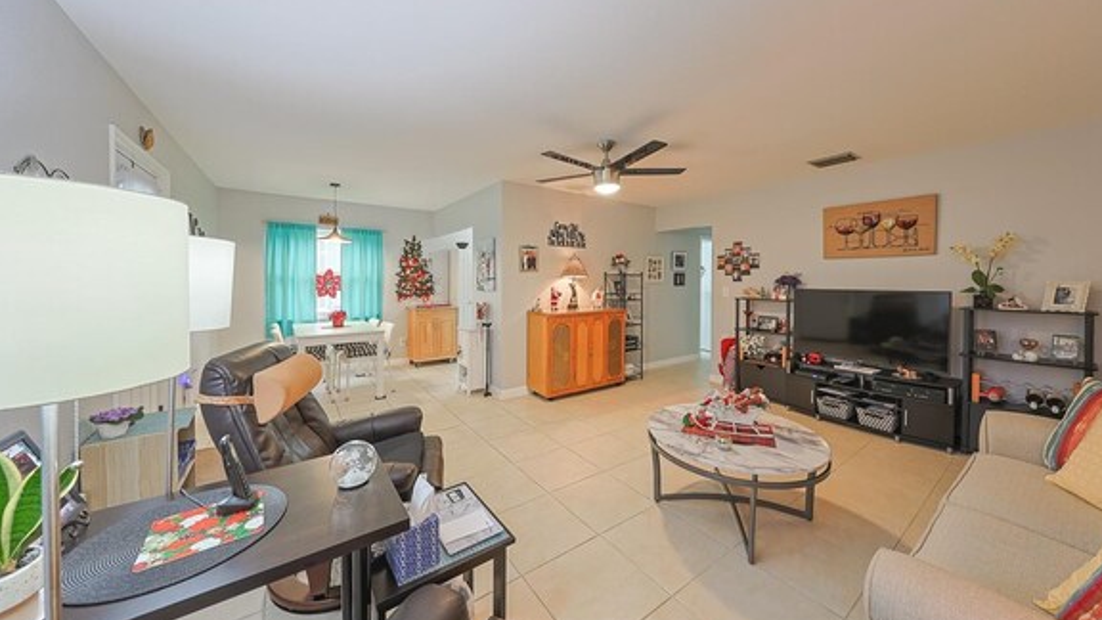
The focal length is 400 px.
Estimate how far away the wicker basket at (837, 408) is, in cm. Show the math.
Edges: (815, 404), (853, 411)
Physical span: about 34.9 cm
Span in pixels = sqrt((853 - 815)^2 + (411 - 404)^2) = 39 px
Depth = focal length * physical span / span in pixels = 400 * 34.9 / 39 = 357.9 cm
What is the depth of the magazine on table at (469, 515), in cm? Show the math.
Edges: (451, 486), (476, 545)
Physical span: about 22.3 cm
Span in pixels = sqrt((476 - 451)^2 + (545 - 486)^2) = 64 px
Depth = focal length * physical span / span in pixels = 400 * 22.3 / 64 = 139.4 cm
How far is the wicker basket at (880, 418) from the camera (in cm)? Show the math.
Edges: (856, 418), (899, 418)
Physical span: about 36.1 cm
Span in pixels = 899 - 856 = 43 px
Depth = focal length * physical span / span in pixels = 400 * 36.1 / 43 = 335.8 cm
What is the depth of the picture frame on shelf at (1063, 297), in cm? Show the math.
Edges: (1043, 297), (1089, 297)
Physical span: about 31.6 cm
Span in pixels = 1089 - 1043 = 46 px
Depth = focal length * physical span / span in pixels = 400 * 31.6 / 46 = 274.8 cm
